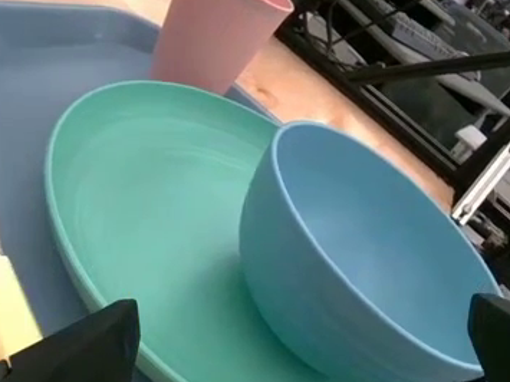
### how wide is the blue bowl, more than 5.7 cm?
yes

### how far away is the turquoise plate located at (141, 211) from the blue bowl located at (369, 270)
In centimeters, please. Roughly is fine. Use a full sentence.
The distance separating the blue bowl and the turquoise plate is roughly 14 cm.

